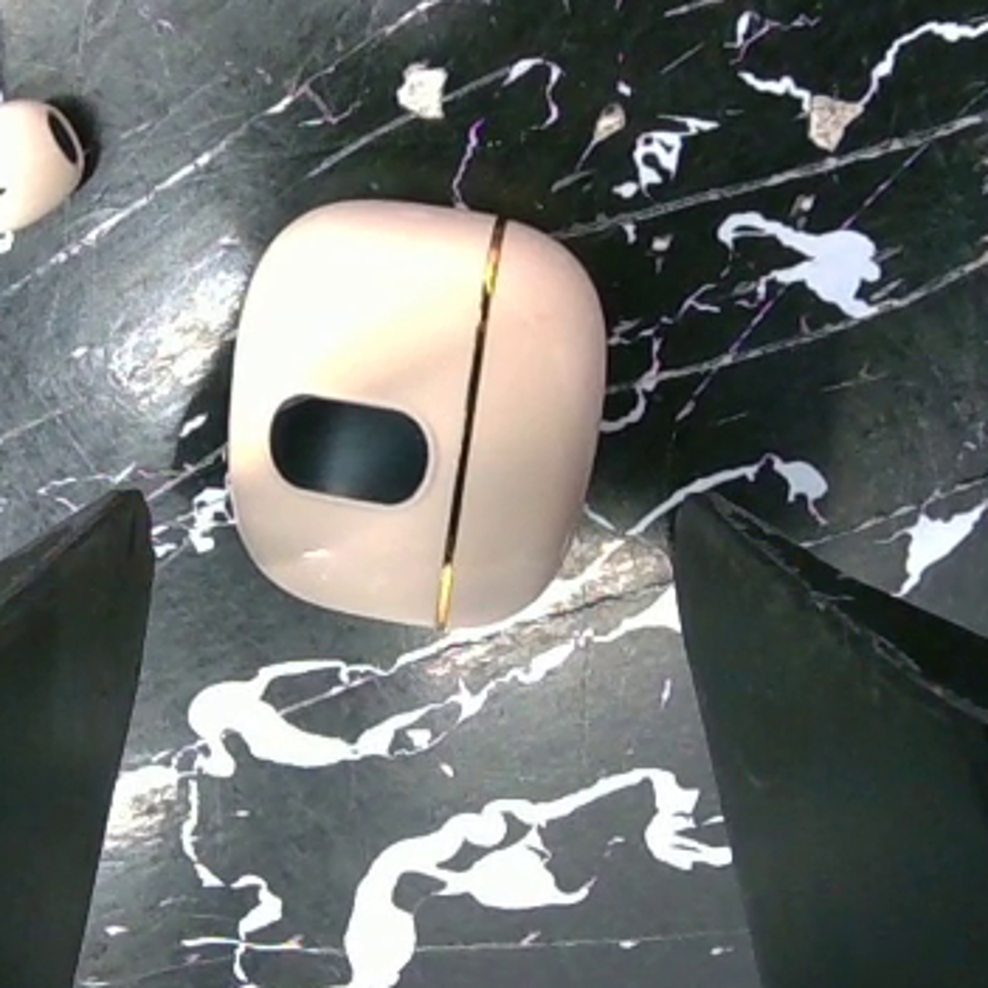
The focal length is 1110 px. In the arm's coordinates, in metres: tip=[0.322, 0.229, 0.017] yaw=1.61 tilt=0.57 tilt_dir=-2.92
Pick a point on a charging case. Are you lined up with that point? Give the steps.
Charging case: at (415, 403)
Going straight down, the gripper lands at: (403, 510)
Offset right in the image ≈ 0.004 m
Offset up in the image ≈ 0.022 m
Image right, in the arm's axes = (cos(yaw), sin(yaw)) = (cos(1.61), sin(1.61)) = (-0.039, 0.999)
Image up, in the arm's axes = (-sin(yaw), cos(yaw)) = (-0.999, -0.039)
Move = offset right * image right + offset up * image up = 0.004 * (-0.039, 0.999) + 0.022 * (-0.999, -0.039) = (-0.022, 0.003) m
Goal = tip + move = (0.322, 0.229) + (-0.022, 0.003) = (0.300, 0.232) m
Length of the move = sqrt((-0.022)^2 + 0.003^2) = 0.022 m
Lined up (within 0.02 m)? 0.022 >= 0.02, so no
